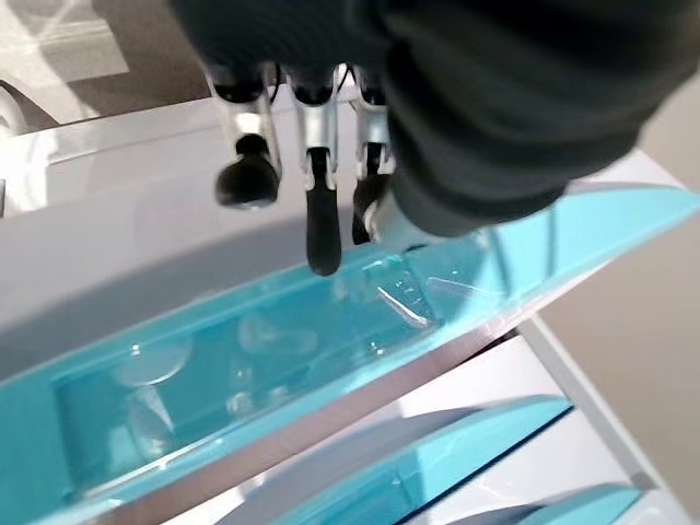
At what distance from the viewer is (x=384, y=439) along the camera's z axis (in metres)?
0.21

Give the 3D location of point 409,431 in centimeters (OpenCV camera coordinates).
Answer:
(4.0, 8.9, 21.3)

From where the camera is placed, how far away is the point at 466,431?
212 mm

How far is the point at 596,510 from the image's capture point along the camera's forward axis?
197 mm

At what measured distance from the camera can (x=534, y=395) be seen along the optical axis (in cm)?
23.4

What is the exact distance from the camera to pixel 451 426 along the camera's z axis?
0.22 m

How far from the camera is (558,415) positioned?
228mm

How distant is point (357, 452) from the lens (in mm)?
205

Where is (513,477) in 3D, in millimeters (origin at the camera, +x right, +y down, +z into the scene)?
(100, 111, 203)

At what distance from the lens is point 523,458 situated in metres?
0.21

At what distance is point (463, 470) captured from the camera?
0.20 metres
